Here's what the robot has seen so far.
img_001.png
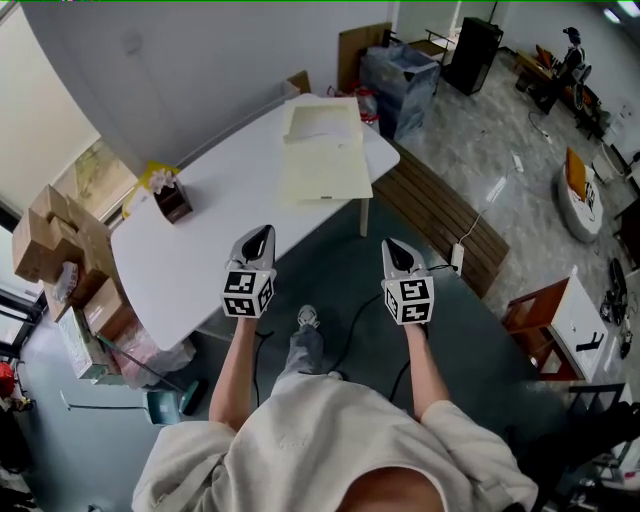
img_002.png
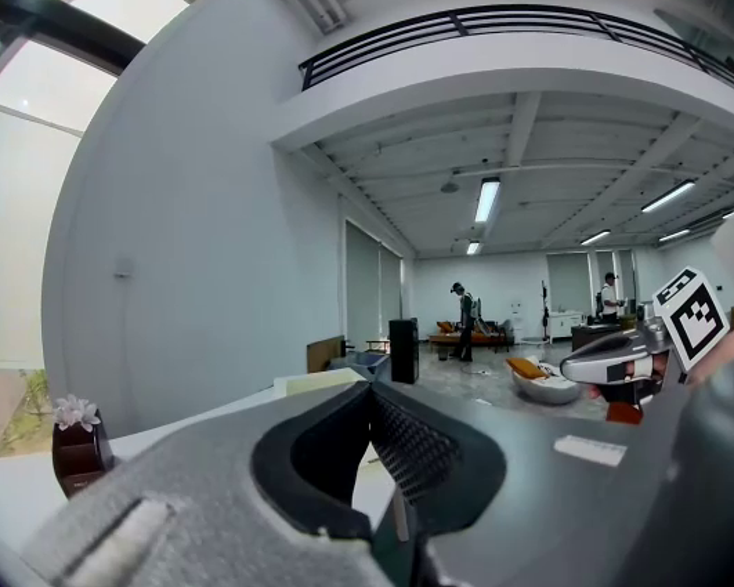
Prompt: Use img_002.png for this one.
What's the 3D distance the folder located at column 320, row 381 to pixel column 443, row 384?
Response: around 3.06 metres

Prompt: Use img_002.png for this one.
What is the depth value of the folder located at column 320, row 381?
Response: around 0.78 metres

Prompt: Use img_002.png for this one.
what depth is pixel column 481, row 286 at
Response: around 5.11 metres

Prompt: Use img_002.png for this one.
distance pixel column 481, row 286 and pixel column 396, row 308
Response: around 2.38 metres

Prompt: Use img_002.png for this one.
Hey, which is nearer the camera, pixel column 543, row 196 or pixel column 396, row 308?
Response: pixel column 543, row 196

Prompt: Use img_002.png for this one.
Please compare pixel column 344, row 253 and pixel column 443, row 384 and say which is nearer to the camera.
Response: pixel column 344, row 253

